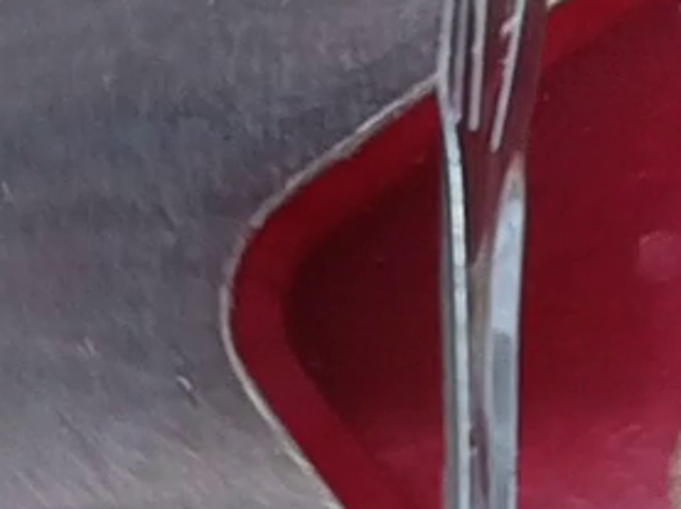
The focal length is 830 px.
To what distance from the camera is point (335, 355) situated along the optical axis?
192 mm

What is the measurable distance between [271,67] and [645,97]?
3.58 inches

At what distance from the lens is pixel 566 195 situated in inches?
7.28

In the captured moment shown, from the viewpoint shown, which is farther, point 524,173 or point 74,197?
point 74,197

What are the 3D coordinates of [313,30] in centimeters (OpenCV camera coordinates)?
(-0.7, -5.6, 20.2)

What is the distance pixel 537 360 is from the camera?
183 mm

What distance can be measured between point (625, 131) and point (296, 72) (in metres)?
0.081

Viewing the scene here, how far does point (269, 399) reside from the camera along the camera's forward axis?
175mm

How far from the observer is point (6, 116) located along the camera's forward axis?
0.218m

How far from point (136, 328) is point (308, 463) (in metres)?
0.061

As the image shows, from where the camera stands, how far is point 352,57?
0.654ft

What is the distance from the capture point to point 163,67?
209 millimetres

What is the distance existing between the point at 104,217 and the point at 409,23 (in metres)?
0.091

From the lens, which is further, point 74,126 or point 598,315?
point 74,126

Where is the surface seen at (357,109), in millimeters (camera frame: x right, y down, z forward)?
(4, -35, 198)

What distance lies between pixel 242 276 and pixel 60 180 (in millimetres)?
67

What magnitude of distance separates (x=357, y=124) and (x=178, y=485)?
99 millimetres

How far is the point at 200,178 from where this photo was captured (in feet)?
0.670

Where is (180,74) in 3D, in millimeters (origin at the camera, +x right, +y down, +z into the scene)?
(-41, -46, 208)

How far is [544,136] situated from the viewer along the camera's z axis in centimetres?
18.7
